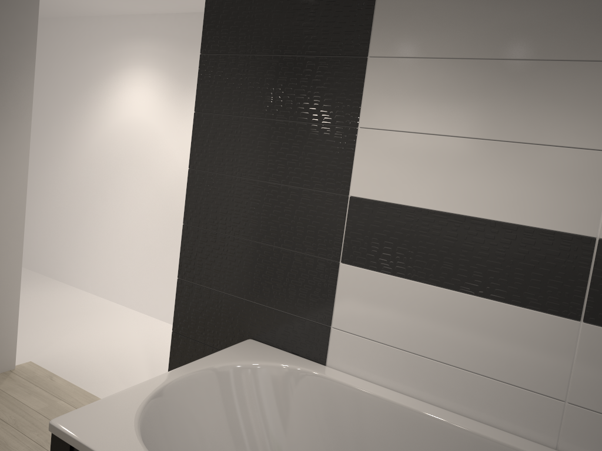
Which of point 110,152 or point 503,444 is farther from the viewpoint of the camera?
point 110,152

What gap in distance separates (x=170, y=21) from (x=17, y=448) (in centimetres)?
321

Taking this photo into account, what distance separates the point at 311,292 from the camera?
224 cm

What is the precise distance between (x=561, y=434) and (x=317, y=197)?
123cm

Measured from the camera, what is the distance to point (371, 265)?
6.86 ft

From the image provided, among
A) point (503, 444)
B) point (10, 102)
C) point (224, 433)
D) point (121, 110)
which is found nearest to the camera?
point (503, 444)

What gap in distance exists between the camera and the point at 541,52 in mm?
1746

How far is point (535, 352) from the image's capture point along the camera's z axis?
1.78 metres

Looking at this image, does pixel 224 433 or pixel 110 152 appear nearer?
pixel 224 433

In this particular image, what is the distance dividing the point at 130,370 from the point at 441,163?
2545mm

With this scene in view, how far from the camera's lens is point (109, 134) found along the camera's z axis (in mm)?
4665

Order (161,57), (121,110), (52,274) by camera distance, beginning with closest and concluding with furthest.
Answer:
(161,57) < (121,110) < (52,274)

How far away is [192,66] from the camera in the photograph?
413 centimetres

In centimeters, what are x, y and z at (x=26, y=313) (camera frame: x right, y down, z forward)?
(-220, 85, 417)

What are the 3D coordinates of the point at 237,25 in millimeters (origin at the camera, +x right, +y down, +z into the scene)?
(-294, -843, 2400)

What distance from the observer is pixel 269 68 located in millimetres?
2316

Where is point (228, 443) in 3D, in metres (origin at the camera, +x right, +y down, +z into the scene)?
(-0.28, 0.91, 2.01)

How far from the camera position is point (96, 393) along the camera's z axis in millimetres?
3084

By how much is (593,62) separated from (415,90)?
1.93 feet

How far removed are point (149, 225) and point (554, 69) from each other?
11.5 ft

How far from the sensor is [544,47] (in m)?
1.74

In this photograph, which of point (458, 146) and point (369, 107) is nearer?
point (458, 146)

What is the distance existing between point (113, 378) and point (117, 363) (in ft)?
0.74
